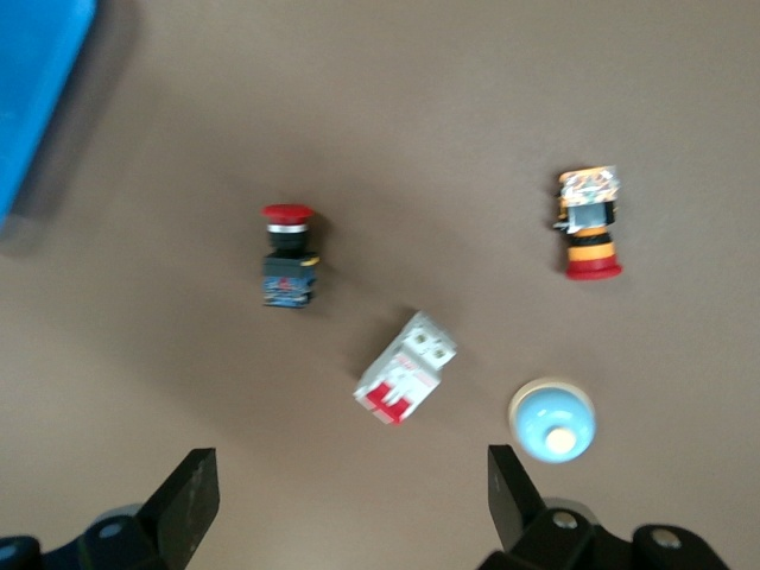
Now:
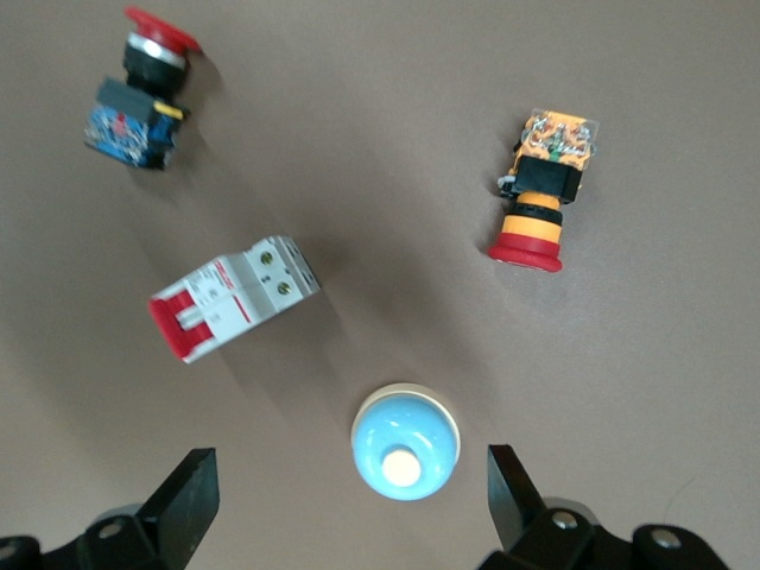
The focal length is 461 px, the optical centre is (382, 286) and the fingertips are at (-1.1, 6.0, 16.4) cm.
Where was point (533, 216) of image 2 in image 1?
[591, 244]
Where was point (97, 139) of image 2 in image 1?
[271, 299]
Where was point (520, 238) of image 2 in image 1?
[586, 262]
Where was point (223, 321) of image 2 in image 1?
[414, 391]
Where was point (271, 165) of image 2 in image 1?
[386, 267]
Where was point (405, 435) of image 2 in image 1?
[553, 417]
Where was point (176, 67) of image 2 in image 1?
[302, 231]
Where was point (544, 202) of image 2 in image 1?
[595, 231]
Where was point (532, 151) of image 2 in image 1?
[573, 201]
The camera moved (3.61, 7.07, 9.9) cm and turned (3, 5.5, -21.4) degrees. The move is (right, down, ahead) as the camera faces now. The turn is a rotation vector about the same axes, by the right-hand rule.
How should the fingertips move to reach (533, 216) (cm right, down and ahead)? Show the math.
In image 1: (591, 244)
Lens distortion: small
With the camera's turn undone = (591, 244) rotated by (-3, -5.5, 21.4) degrees = (537, 337)
Disparity in y = 337 - 216 = 121 px
Pixels from centre = 337 - 286 = 51 px
Depth = (focal length * move down - pixels from centre * move ahead) / disparity = (461 * 7.07 - 51 * 9.9) / 121 = (3259.27 - 504.9) / 121 = 2754.37 / 121 = 22.8 cm
Right of the camera = (x - centre x) * depth / focal length = (533 - 382) * 22.8 / 461 = 7.5 cm
Down from the camera = (y - centre y) * depth / focal length = (216 - 286) * 22.8 / 461 = -3.5 cm
From the fingertips = (right, down, depth) - fingertips = (7.5, -3.5, 22.8) - (-1.1, 6.0, 16.4) = (8.6, -9.5, 6.4) cm
Would closing now pinch that exact spot? no
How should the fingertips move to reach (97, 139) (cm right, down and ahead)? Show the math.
In image 1: (271, 299)
Lens distortion: small
With the camera's turn undone = (271, 299) rotated by (-3, -5.5, 21.4) degrees = (222, 272)
Disparity in y = 272 - 139 = 133 px
Pixels from centre = 272 - 286 = -14 px
Depth = (focal length * move down - pixels from centre * move ahead) / disparity = (461 * 7.07 - (-14) * 9.9) / 133 = (3259.27 - (-138.6)) / 133 = 3397.87 / 133 = 25.5 cm
Right of the camera ~ -15.9 cm
Down from the camera ~ -8.3 cm
From the fingertips = (right, down, depth) - fingertips = (-15.9, -8.3, 25.5) - (-1.1, 6.0, 16.4) = (-14.8, -14.3, 9.1) cm
Would closing now pinch that exact spot? no
